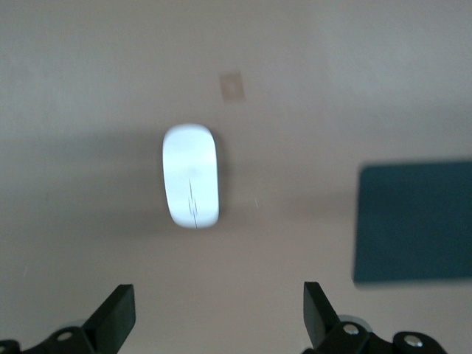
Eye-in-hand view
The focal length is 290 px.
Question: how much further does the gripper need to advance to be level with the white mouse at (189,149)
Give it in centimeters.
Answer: 15.9 cm

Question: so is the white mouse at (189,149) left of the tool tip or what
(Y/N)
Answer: Y

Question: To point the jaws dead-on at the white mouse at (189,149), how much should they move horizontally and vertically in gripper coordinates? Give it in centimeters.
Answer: left by 4.4 cm and up by 8.3 cm

